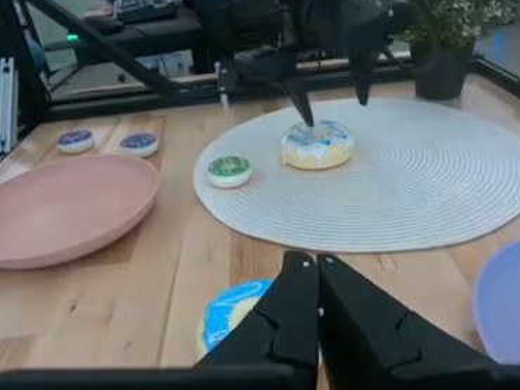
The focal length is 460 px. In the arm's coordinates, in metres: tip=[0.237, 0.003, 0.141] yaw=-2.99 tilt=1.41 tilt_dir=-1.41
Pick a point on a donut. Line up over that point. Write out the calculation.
Donut: at (318, 147)
Where the gripper would land: below the image
Offset right in the image: about 0.035 m
Offset up in the image: about 0.374 m
Image right, in the arm's axes = (cos(yaw), sin(yaw)) = (cos(-2.99), sin(-2.99)) = (-0.989, -0.151)
Image up, in the arm's axes = (-sin(yaw), cos(yaw)) = (0.151, -0.989)
Move = offset right * image right + offset up * image up = 0.035 * (-0.989, -0.151) + 0.374 * (0.151, -0.989) = (0.022, -0.375) m
Goal = tip + move = (0.237, 0.003) + (0.022, -0.375) = (0.259, -0.372) m
Distance to move = sqrt(0.022^2 + (-0.375)^2) = 0.376 m
Already lined up (within 0.02 m)? 0.376 >= 0.02, so no
